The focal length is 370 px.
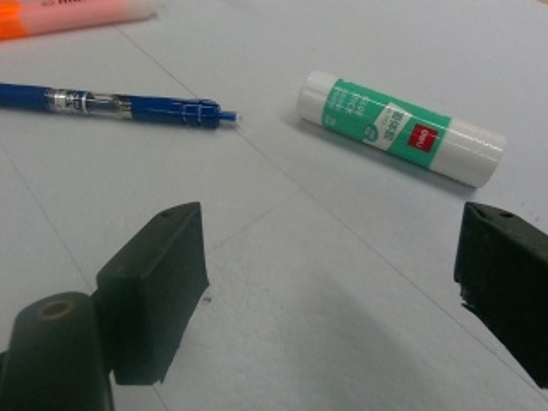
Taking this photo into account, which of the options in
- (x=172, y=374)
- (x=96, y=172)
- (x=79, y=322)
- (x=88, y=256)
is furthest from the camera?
(x=96, y=172)

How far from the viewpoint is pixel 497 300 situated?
81 millimetres

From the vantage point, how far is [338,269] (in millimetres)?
147

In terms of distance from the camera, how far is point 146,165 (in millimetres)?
178

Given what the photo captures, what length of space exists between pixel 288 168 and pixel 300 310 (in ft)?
0.231

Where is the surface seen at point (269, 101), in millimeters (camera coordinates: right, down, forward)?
(-2, -58, 209)

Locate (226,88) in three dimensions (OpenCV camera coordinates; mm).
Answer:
(-27, -67, 215)

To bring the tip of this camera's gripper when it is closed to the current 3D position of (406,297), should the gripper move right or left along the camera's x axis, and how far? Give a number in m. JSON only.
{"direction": "right", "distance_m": 0.035}

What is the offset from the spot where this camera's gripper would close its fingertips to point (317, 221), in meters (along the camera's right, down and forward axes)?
(0.003, 0.001, 0.048)

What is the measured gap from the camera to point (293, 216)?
161mm

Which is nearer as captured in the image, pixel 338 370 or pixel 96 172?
pixel 338 370

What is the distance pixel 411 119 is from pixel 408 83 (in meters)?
0.072

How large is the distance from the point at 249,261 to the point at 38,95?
139mm

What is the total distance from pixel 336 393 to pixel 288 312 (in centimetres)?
3.1

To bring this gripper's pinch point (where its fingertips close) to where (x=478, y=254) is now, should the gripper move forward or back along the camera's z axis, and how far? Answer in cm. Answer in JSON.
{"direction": "back", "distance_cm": 2.5}

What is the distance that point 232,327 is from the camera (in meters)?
0.132

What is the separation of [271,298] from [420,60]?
191 mm

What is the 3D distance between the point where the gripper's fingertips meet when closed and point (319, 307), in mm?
40

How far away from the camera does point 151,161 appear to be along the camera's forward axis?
0.589ft

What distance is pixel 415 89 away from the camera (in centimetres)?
22.0

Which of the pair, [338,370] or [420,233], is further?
[420,233]

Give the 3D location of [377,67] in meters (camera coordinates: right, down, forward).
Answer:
(0.066, -0.088, 0.233)

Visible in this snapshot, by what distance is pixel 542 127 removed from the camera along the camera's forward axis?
20.2 centimetres

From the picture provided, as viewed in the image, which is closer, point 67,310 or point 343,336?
point 67,310

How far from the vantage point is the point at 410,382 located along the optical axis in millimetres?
121

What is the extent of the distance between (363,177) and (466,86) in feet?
0.358

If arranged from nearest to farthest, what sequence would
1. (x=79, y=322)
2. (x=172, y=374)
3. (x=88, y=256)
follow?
(x=79, y=322) < (x=172, y=374) < (x=88, y=256)
